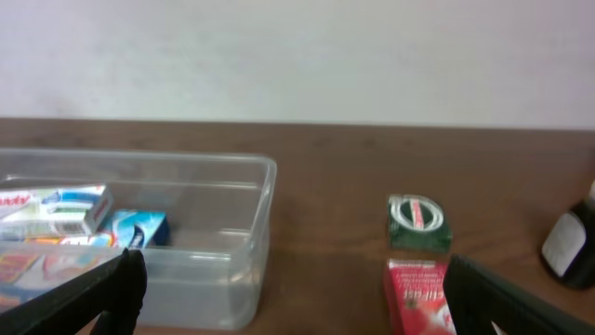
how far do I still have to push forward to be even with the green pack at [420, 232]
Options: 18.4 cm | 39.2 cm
18.4 cm
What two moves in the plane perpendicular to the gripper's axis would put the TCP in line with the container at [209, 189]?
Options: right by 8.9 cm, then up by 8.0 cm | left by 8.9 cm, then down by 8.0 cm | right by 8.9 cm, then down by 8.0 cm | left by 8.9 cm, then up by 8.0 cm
left by 8.9 cm, then down by 8.0 cm
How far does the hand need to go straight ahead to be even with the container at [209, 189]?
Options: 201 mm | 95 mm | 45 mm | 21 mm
201 mm
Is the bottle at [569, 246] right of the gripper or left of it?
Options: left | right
right
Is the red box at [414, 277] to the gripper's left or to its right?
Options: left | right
right
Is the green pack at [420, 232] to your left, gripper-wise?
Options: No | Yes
No
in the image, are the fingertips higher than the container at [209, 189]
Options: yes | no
no
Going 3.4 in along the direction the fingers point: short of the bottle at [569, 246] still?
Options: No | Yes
Yes
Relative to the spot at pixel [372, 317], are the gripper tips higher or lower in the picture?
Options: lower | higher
higher
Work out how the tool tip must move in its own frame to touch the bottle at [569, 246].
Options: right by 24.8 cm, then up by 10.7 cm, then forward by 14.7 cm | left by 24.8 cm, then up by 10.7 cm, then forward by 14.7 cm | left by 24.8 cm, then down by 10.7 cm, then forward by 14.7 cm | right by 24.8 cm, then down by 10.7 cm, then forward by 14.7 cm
right by 24.8 cm, then down by 10.7 cm, then forward by 14.7 cm
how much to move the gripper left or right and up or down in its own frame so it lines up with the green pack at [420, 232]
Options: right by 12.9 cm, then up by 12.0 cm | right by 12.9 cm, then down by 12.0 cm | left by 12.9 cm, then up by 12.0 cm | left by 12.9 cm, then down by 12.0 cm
right by 12.9 cm, then down by 12.0 cm
